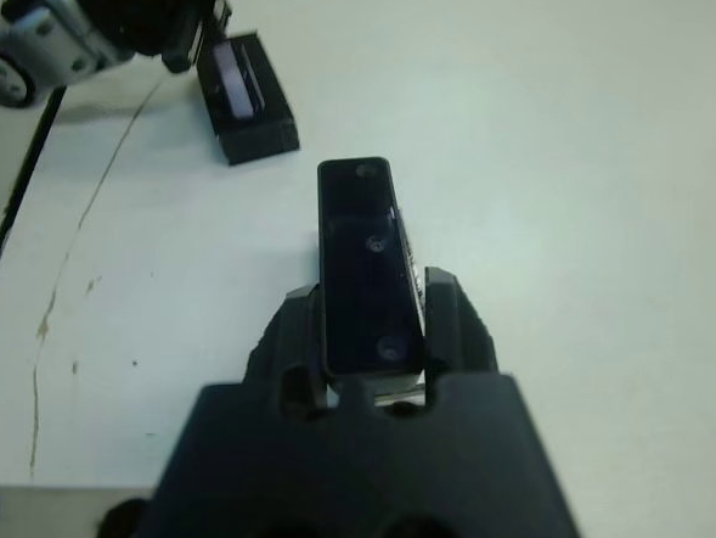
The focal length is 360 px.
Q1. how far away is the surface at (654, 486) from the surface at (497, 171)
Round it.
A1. About 0.21 metres.

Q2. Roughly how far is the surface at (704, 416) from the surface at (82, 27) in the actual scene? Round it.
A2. About 0.42 metres.

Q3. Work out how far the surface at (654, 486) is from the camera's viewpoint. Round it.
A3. About 0.16 metres.

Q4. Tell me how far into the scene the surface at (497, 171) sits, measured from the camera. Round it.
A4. About 0.27 metres.

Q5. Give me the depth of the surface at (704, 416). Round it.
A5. About 0.18 metres.

